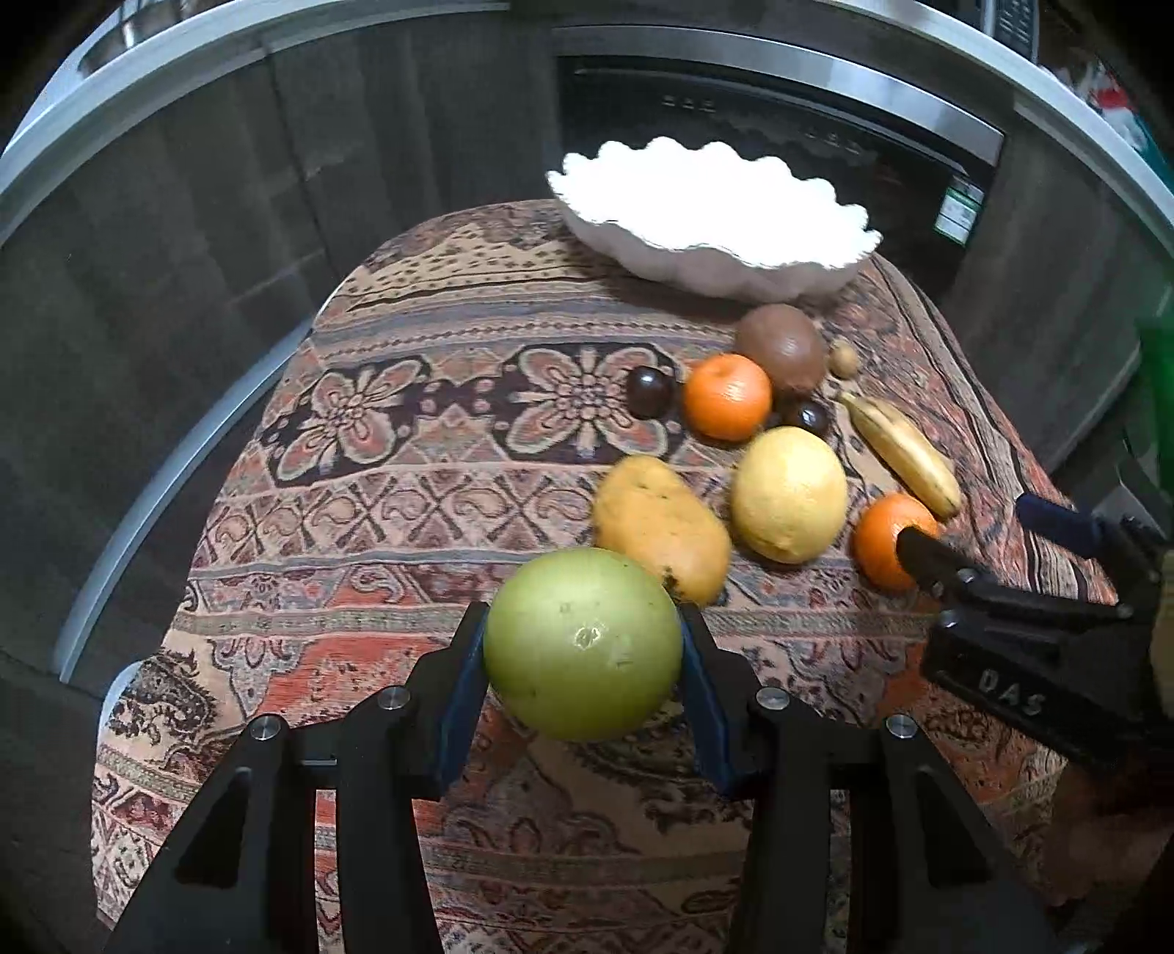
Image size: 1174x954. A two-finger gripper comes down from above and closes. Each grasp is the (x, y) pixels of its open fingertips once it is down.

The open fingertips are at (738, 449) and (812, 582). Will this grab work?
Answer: Yes

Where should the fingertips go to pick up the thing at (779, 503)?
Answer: [[714, 465], [847, 556]]

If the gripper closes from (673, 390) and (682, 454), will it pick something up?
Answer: No

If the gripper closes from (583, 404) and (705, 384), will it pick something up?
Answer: No

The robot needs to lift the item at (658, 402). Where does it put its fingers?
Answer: [[636, 440], [645, 360]]

